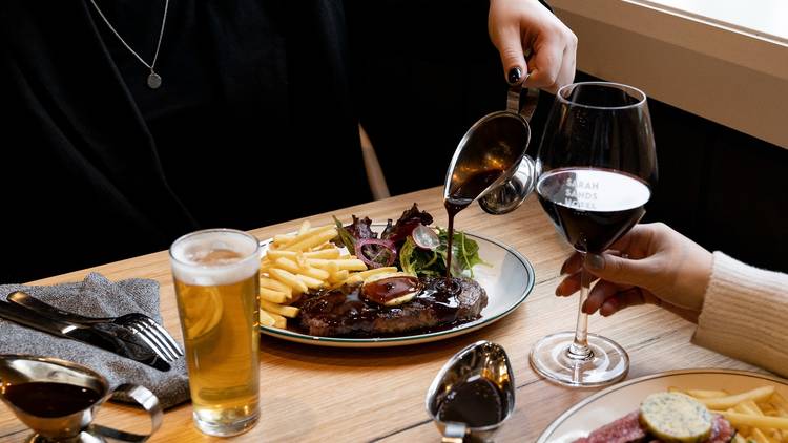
The real width of the wine glass at column 592, row 206 is roughly 8.1 centimetres.
The real width of the beer glass at column 220, row 325 is roughly 5.6 centimetres.
For the beer glass at column 220, row 325 versus the wine glass at column 592, row 206, the larger object is the wine glass.
At full length, the steak at column 396, row 317 measures close to 15.8 centimetres.
The camera sees the white plate at column 492, row 278 at a depth of 118.1 centimetres.
